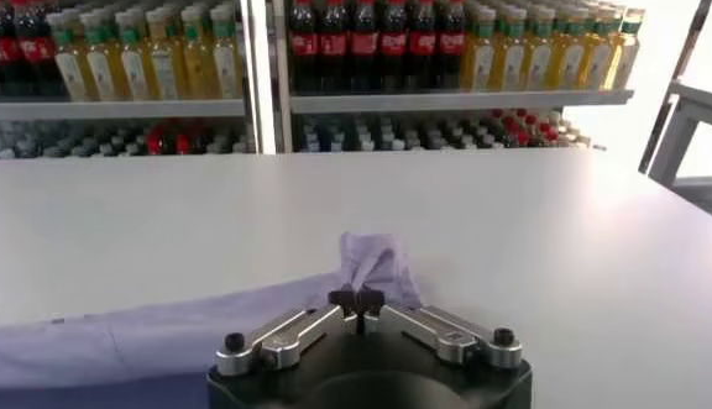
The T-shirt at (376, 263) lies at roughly 30.7 cm from the camera.
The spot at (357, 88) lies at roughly 102.3 cm from the camera.
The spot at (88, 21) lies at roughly 90.6 cm from the camera.
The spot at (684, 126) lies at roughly 91.1 cm from the camera.
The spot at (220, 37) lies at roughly 94.1 cm from the camera.
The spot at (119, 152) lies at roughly 110.0 cm from the camera.
